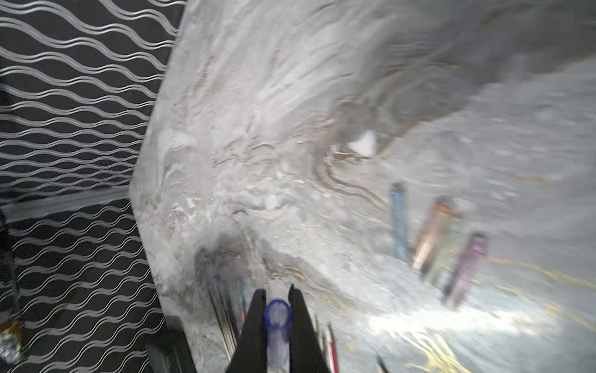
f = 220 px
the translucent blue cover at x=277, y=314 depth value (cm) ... 7.6
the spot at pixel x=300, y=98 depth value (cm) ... 21.3
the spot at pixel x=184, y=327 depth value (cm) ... 55.9
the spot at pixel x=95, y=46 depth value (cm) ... 33.6
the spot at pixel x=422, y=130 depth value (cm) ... 15.4
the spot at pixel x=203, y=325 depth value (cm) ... 47.2
